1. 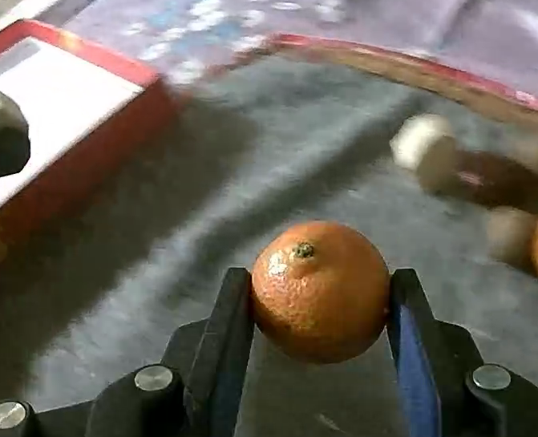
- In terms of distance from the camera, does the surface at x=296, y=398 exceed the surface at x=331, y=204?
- no
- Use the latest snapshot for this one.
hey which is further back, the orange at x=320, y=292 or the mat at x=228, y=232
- the mat
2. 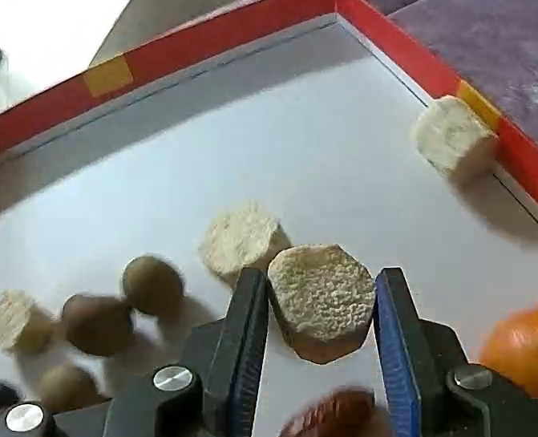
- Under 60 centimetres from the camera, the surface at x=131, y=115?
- yes
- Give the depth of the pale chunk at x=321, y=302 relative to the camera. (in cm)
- about 11 centimetres
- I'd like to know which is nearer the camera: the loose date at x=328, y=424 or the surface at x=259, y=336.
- the surface at x=259, y=336
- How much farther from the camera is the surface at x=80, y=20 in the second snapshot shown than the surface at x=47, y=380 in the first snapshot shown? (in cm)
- 175 centimetres
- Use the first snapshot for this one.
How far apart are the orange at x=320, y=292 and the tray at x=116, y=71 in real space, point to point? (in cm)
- about 25 centimetres
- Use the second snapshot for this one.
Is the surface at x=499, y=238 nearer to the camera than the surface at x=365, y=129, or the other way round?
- the surface at x=499, y=238
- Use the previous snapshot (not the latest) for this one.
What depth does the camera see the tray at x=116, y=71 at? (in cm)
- about 30 centimetres
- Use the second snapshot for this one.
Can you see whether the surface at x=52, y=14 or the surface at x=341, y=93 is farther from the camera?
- the surface at x=52, y=14
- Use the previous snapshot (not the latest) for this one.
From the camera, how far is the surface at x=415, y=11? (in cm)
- about 30 centimetres
